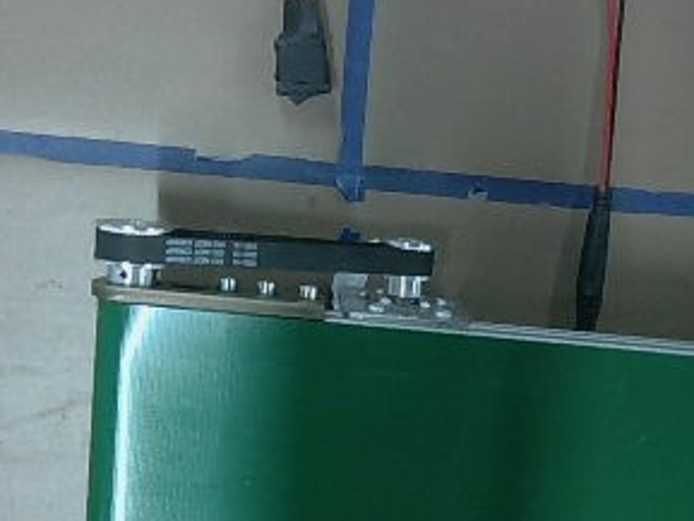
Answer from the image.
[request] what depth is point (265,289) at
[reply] Approximately 397 mm
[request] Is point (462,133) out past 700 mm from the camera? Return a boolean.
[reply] False
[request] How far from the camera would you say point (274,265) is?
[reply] Approximately 403 mm
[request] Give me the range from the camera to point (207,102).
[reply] Approximately 452 mm
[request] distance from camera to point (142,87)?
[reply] Approximately 451 mm
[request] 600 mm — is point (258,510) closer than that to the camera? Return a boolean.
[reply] True
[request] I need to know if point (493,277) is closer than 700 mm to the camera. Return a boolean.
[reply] True
